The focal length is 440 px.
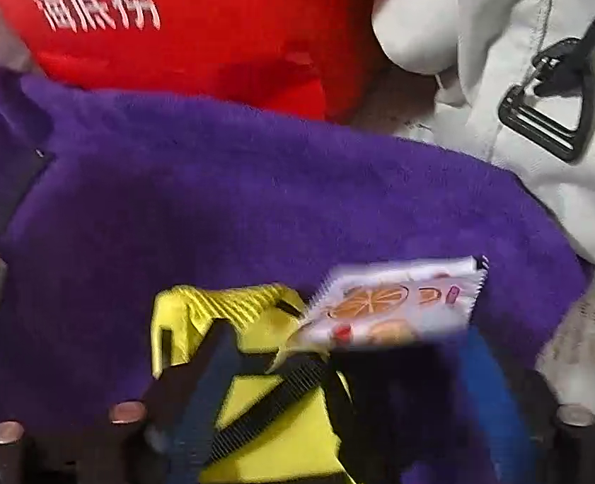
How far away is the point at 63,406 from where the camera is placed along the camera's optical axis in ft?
0.569

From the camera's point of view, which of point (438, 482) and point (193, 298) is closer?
point (438, 482)

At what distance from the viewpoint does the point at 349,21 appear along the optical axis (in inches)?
6.52

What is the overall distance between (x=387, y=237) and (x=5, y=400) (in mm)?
208

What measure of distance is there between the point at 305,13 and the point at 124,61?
4.20 inches

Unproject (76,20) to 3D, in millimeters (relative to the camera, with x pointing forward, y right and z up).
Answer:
(181, -117, 109)

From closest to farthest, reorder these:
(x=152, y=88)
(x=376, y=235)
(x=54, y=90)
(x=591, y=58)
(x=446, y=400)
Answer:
1. (x=591, y=58)
2. (x=446, y=400)
3. (x=376, y=235)
4. (x=152, y=88)
5. (x=54, y=90)

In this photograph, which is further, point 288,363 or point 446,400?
point 288,363

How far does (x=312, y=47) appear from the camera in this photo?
0.513ft

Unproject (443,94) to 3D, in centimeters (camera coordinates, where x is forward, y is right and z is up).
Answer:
(17.1, 6.1, 6.3)

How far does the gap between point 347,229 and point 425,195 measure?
0.036 metres

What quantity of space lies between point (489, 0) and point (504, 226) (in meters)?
0.078

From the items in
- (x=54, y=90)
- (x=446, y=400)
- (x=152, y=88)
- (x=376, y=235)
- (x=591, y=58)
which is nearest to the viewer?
(x=591, y=58)

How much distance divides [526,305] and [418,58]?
10.0 centimetres

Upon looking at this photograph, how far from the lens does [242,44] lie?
16.0cm

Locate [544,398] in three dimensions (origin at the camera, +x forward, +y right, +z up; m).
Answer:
(0.075, 0.050, -0.033)

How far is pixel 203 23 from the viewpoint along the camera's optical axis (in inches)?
6.14

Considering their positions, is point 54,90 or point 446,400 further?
point 54,90

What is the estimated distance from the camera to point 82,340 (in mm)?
188

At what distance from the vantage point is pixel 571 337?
0.151 metres

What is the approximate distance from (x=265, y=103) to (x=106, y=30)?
0.296 feet

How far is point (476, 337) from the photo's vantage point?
3.95 inches

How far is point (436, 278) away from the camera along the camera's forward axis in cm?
14.2
